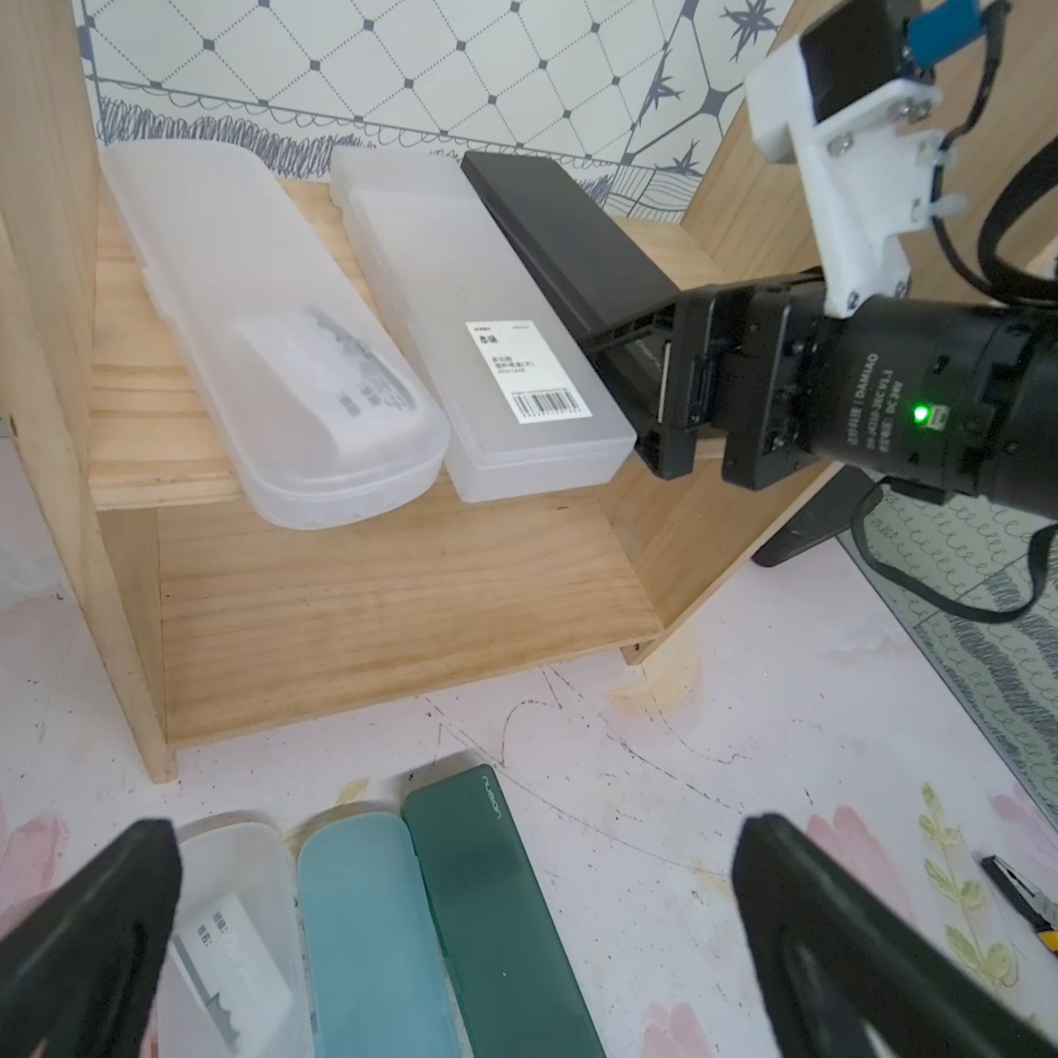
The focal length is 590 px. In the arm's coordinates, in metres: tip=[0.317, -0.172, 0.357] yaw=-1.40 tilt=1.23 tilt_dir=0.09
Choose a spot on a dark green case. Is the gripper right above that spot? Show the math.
Dark green case: at (506, 960)
Spot straight below the gripper: (325, 1029)
Error right in the image ≈ 0.104 m
Error up in the image ≈ 0.032 m
Image right, in the arm's axes = (cos(yaw), sin(yaw)) = (cos(-1.40), sin(-1.40)) = (0.170, -0.985)
Image up, in the arm's axes = (-sin(yaw), cos(yaw)) = (0.985, 0.170)
Move = error right · image right + error up · image up = 0.104 · (0.170, -0.985) + 0.032 · (0.985, 0.170) = (0.049, -0.097) m
Goal = tip + move = (0.317, -0.172) + (0.049, -0.097) = (0.366, -0.269) m
Distance to move = √(0.049² + (-0.097)²) = 0.109 m
Lined up (within 0.02 m)? 0.109 ≥ 0.02, so no
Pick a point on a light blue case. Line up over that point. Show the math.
Light blue case: at (376, 964)
Spot straight below the gripper: (325, 1029)
Error right in the image ≈ 0.026 m
Error up in the image ≈ 0.029 m
Image right, in the arm's axes = (cos(yaw), sin(yaw)) = (cos(-1.40), sin(-1.40)) = (0.170, -0.985)
Image up, in the arm's axes = (-sin(yaw), cos(yaw)) = (0.985, 0.170)
Move = error right · image right + error up · image up = 0.026 · (0.170, -0.985) + 0.029 · (0.985, 0.170) = (0.033, -0.021) m
Goal = tip + move = (0.317, -0.172) + (0.033, -0.021) = (0.350, -0.193) m
Distance to move = √(0.033² + (-0.021)²) = 0.039 m
Already lined up (within 0.02 m)? 0.039 ≥ 0.02, so no
